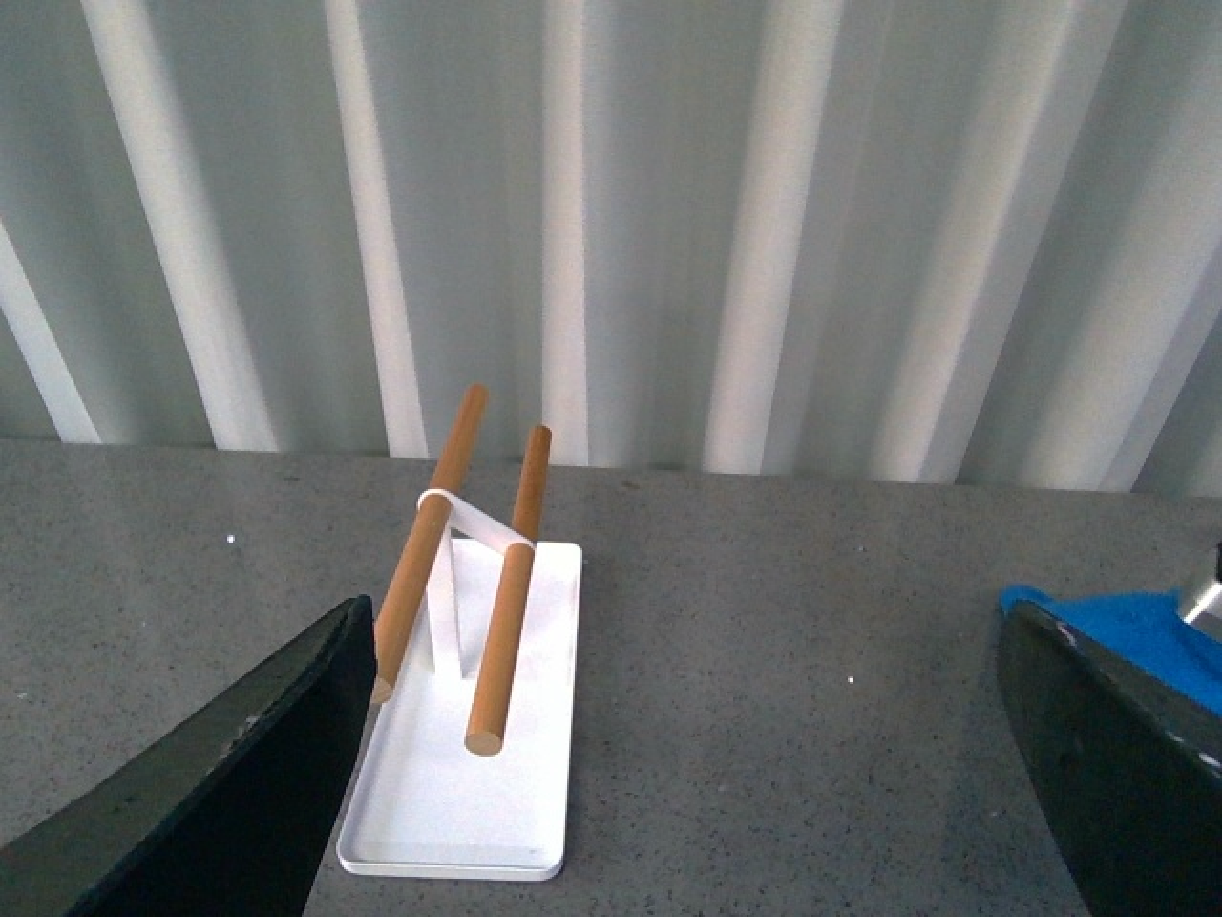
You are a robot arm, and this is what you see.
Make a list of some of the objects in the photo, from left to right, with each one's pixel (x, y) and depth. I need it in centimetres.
- brown wooden rod: [394, 623], 30.2 cm
- white plastic stand: [422, 805], 39.1 cm
- brown wooden rod: [485, 732], 29.3 cm

